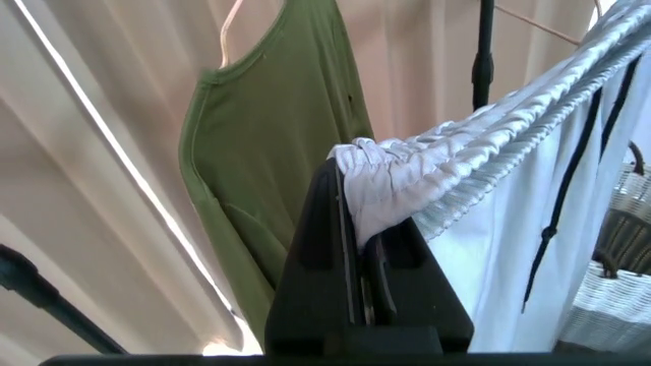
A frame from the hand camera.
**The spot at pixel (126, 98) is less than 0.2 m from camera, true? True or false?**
false

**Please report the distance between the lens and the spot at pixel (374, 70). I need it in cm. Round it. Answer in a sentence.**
The z-distance from the camera to the spot at pixel (374, 70) is 66 cm.

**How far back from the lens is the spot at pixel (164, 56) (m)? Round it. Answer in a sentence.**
The distance between the lens and the spot at pixel (164, 56) is 0.48 m.

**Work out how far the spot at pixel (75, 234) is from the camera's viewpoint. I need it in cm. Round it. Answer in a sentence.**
Relative to the camera, the spot at pixel (75, 234) sits at a depth of 57 cm.

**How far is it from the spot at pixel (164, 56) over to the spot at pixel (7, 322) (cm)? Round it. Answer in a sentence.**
The real-world distance between the spot at pixel (164, 56) and the spot at pixel (7, 322) is approximately 59 cm.

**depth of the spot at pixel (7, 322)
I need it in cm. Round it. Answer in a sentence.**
The estimated depth of the spot at pixel (7, 322) from the camera is 60 cm.

